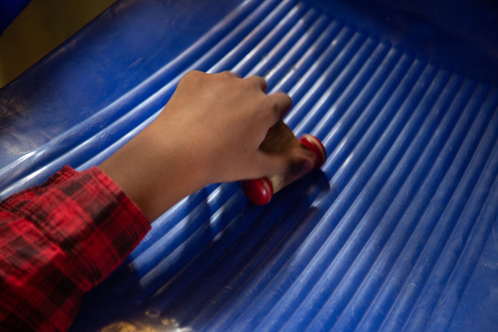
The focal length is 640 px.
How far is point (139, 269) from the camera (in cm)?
43.8
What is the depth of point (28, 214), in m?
0.370
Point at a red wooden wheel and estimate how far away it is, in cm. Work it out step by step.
Pixel: (258, 190)
Edges: (241, 185), (273, 195)
Apparent size = √((273 - 241)² + (195 - 185)²) = 34 px
True size ≈ 2.4 cm
Distance from the camera = focal length · true size / apparent size = 640 · 2.4 / 34 = 45.2 cm
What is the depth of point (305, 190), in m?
0.492
